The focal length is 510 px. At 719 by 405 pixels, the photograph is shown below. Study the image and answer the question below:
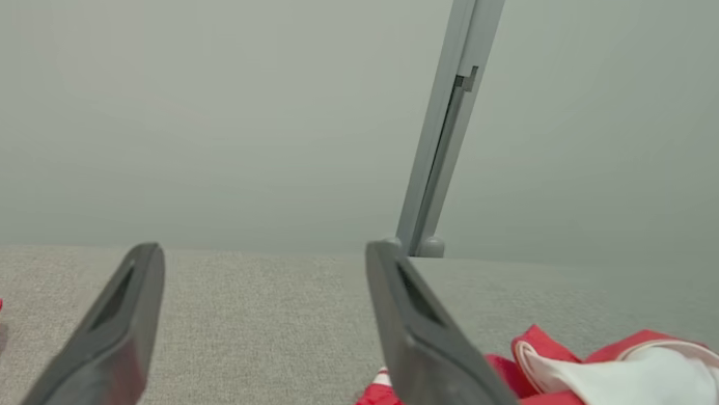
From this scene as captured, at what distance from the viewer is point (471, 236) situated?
84.3 cm

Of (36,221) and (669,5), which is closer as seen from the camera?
(36,221)

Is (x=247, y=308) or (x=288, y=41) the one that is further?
(x=288, y=41)

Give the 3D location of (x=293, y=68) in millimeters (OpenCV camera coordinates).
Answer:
(-84, -170, 640)

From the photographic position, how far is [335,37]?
2.091 feet

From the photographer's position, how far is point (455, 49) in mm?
687

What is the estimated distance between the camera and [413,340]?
8.2cm

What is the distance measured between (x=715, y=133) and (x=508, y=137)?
32.7 cm

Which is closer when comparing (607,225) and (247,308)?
(247,308)

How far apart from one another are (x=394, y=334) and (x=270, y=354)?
24.9 centimetres

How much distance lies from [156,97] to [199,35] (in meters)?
0.09

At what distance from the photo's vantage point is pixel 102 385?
0.235ft

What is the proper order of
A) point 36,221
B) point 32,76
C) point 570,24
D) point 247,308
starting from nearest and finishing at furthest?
point 247,308 < point 32,76 < point 36,221 < point 570,24

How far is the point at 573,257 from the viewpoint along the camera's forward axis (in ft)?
2.96

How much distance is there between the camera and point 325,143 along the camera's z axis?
69.7 centimetres

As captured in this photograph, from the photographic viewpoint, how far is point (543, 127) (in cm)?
78.0

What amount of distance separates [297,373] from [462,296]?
173mm

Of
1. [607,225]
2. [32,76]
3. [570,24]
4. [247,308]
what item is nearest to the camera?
[247,308]

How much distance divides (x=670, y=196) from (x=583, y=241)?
147mm

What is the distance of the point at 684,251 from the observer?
943 mm

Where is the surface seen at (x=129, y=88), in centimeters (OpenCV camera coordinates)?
(-28.3, -14.0, 59.6)

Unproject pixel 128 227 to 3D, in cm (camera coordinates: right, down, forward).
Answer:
(-32.1, 3.6, 67.7)

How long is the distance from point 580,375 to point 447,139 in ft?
1.72
